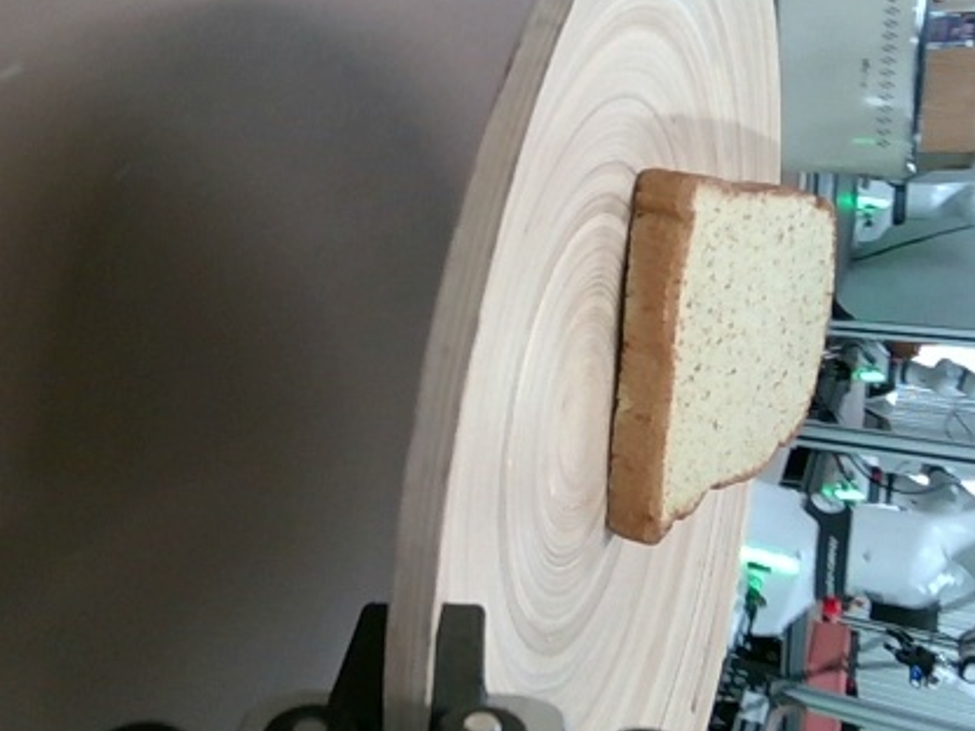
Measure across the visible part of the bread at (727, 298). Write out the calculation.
True span ~ 10.3 cm
Edges: (709, 487), (738, 184)
Span in pixels = sqrt((738 - 709)**2 + (487 - 184)**2) = 304 px
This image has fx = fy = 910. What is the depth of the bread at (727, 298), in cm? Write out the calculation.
Depth = focal length * true span / span in pixels = 910 * 10.3 / 304 = 30.8 cm
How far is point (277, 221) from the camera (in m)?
0.30
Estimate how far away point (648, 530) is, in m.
0.28
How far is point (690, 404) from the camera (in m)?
0.28
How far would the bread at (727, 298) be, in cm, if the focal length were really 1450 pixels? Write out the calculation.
Depth = focal length * true span / span in pixels = 1450 * 10.3 / 304 = 49.1 cm
